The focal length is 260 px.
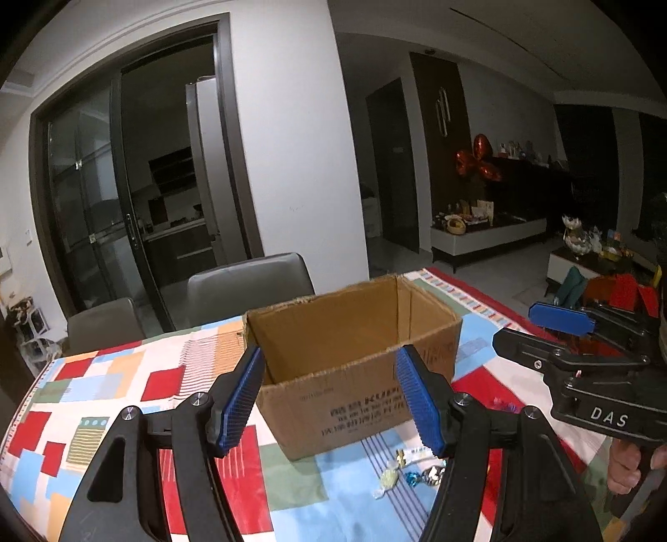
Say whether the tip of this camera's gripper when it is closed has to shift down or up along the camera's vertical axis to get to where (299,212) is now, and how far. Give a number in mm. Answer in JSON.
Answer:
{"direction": "up", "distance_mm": 414}

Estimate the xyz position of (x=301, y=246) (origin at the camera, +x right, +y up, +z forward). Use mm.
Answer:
(-161, 206, 1405)

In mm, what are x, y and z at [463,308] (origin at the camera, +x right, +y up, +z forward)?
(300, -57, 521)

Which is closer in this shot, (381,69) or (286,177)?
(286,177)

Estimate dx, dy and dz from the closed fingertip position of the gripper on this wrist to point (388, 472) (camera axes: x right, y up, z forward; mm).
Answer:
(67, -181, 98)

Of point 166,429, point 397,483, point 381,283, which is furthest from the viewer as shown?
point 381,283

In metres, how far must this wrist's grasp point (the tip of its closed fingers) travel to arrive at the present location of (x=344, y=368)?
0.097

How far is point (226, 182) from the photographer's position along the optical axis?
1.259m

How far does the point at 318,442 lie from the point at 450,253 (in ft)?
7.683

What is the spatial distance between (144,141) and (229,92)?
100.57 inches

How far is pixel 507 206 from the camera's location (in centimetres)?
253.0

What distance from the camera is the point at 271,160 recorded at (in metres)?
1.184

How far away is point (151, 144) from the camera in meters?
2.404

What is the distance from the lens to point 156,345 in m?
0.544

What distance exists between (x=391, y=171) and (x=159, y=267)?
3.294 metres

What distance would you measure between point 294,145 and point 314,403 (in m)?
1.279

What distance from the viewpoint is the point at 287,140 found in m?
1.164

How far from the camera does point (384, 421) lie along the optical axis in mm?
280

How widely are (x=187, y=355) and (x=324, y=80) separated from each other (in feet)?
4.672

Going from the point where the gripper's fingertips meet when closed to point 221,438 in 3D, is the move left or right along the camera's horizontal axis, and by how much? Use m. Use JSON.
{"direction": "left", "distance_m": 0.033}

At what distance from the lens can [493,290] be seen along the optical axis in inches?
74.05

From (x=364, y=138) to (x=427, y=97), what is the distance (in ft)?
4.525

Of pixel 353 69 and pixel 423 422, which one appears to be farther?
pixel 353 69

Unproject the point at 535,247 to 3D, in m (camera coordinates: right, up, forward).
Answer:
(2.742, 0.487, 2.602)

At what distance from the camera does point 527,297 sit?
1.675m

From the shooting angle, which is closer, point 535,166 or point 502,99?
point 502,99

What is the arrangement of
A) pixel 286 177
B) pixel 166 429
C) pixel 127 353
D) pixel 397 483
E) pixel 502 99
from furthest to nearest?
pixel 502 99 → pixel 286 177 → pixel 127 353 → pixel 397 483 → pixel 166 429
